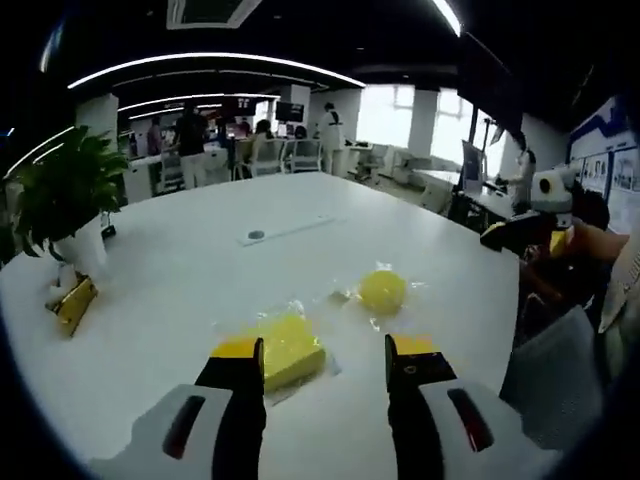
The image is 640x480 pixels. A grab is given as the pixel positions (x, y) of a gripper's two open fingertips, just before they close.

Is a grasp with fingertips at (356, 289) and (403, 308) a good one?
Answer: Yes

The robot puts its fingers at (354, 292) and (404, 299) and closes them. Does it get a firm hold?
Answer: Yes

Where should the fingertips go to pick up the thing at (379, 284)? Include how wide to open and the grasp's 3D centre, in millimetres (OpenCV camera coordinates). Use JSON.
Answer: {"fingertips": [[356, 288], [405, 304]], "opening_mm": 90, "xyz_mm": [98, 98, 346]}

